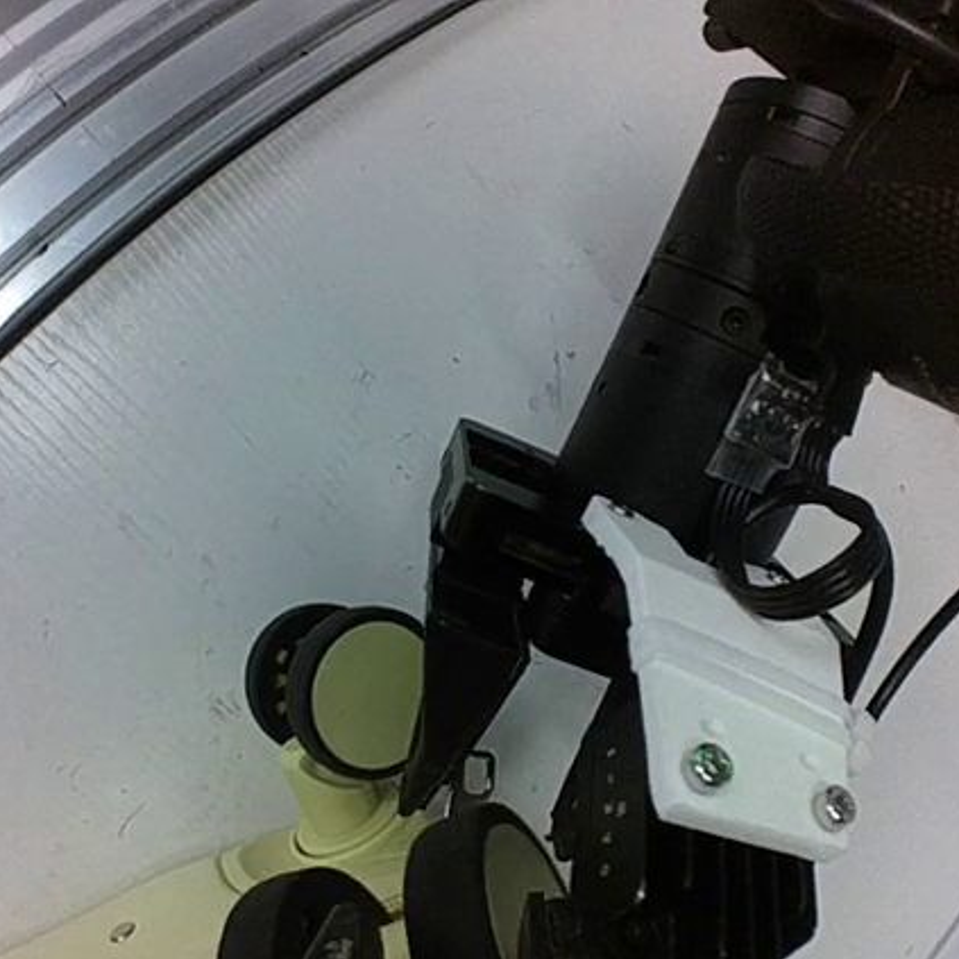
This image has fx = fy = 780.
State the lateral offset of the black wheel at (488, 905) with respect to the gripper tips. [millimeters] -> right by 5 mm
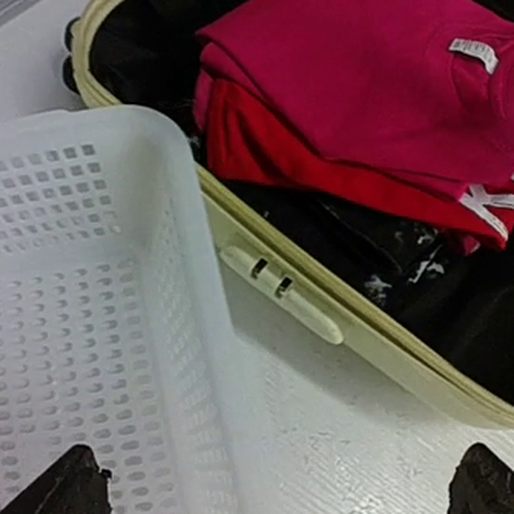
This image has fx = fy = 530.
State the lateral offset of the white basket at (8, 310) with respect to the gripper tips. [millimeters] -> left by 184 mm
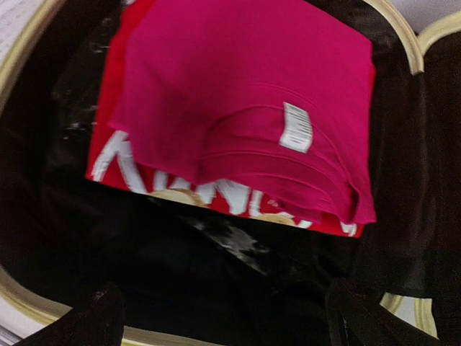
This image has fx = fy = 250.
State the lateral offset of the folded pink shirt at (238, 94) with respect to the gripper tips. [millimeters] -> right by 10 mm
